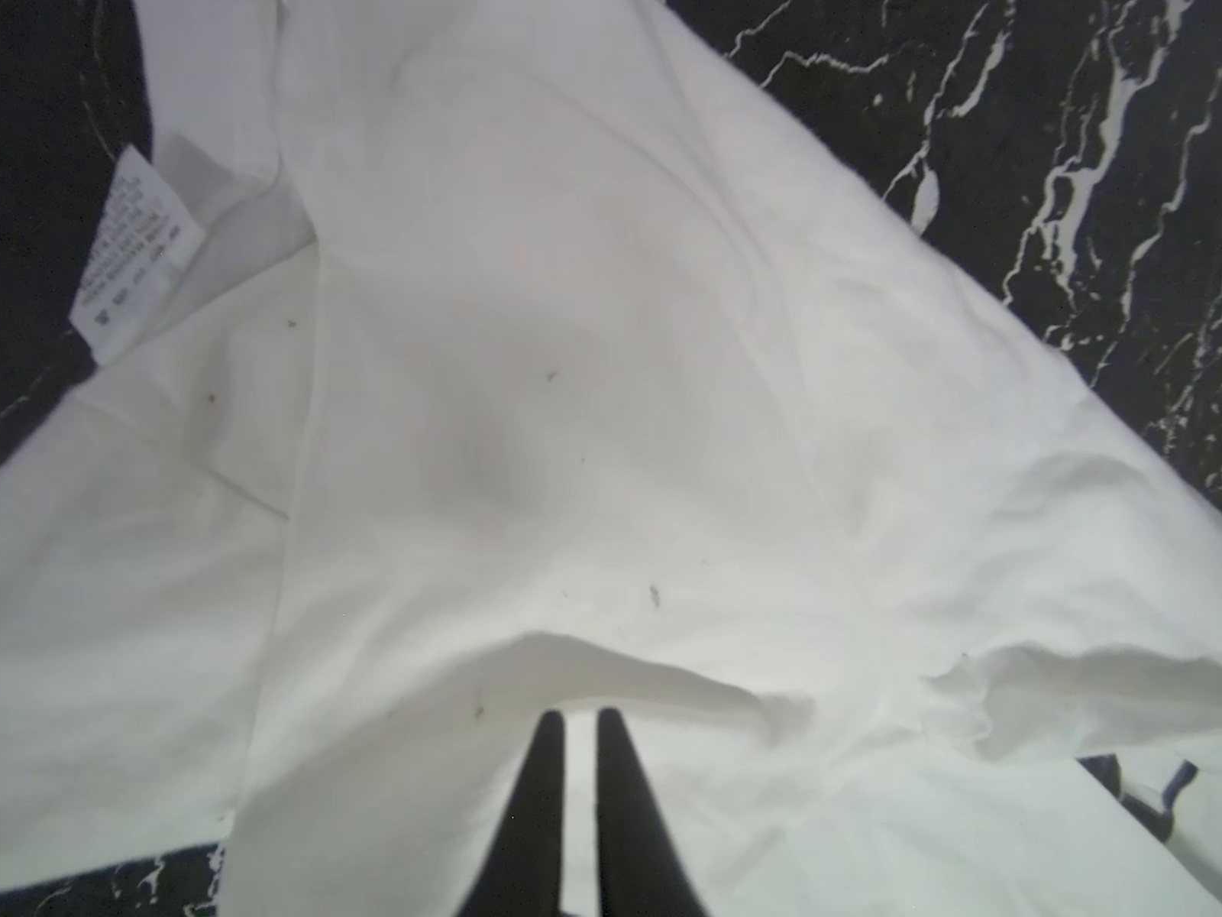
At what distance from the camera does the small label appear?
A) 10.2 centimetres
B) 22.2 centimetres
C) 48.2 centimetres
A)
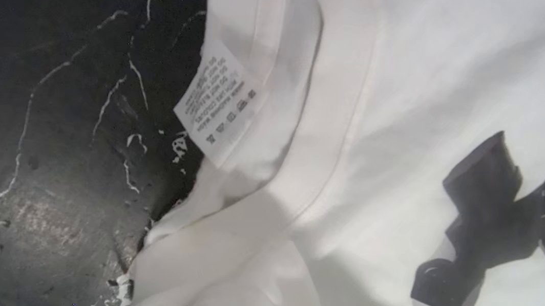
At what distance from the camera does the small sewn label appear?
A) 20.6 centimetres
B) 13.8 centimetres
B)
